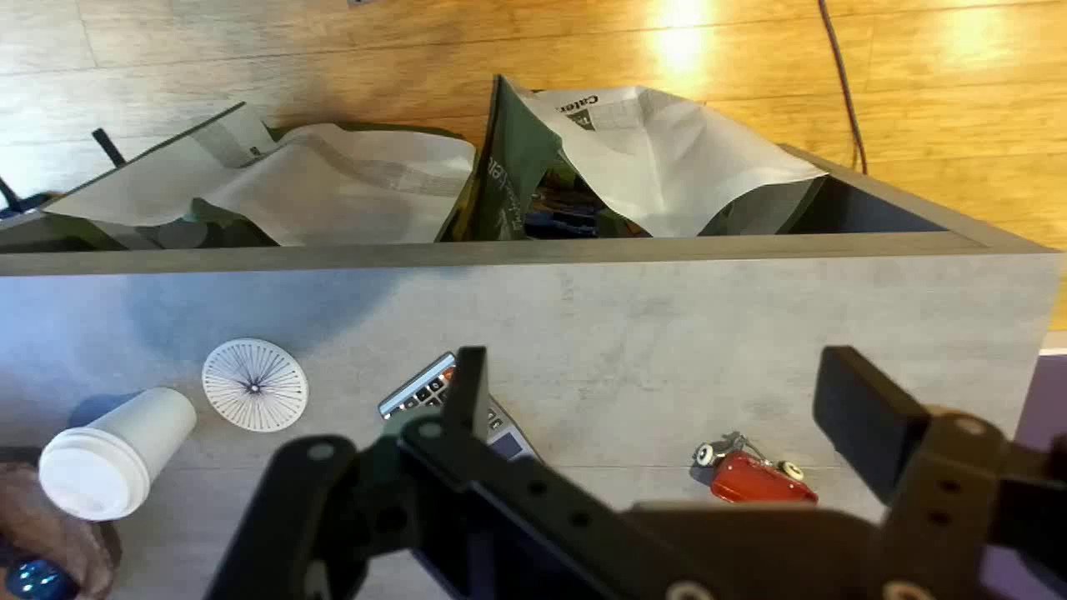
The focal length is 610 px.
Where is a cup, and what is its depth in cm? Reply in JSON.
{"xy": [116, 459], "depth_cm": 50.0}
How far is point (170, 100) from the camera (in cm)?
125.5
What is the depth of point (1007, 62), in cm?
117.8
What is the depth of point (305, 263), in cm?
56.2
